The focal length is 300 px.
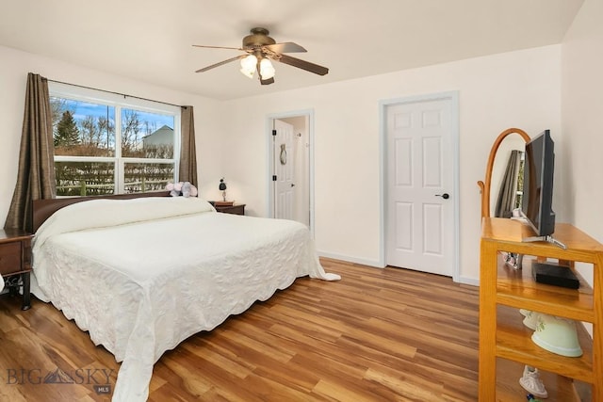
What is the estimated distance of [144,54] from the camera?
3008mm

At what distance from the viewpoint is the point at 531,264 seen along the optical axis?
5.83 feet

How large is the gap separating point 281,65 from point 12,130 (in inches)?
108

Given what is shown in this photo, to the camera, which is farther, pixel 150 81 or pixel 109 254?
pixel 150 81

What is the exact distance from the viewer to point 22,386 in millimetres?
1649

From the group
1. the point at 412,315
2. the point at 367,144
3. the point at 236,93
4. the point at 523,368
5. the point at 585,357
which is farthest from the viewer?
the point at 236,93

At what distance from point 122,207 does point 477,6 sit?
355 centimetres

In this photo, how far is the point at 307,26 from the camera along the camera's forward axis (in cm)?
244

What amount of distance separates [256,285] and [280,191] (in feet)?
8.52

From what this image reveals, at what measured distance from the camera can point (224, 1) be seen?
206 cm

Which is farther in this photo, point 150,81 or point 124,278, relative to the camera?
point 150,81

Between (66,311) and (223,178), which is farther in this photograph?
(223,178)

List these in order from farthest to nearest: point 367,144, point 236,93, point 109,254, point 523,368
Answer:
point 236,93, point 367,144, point 109,254, point 523,368

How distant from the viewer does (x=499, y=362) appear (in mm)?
1720

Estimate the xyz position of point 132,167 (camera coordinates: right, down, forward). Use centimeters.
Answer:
(-225, -45, 402)

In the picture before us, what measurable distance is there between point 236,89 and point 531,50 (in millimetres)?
3454

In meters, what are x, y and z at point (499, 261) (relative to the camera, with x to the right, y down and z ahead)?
(1.35, 0.41, 2.05)

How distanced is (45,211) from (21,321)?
113 cm

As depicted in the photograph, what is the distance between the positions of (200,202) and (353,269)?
2.10m

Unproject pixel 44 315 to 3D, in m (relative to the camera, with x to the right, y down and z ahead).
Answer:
(-2.07, 0.93, 2.44)

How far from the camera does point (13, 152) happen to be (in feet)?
9.75

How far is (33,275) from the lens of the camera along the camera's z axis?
275 centimetres

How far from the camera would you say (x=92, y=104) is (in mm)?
3594
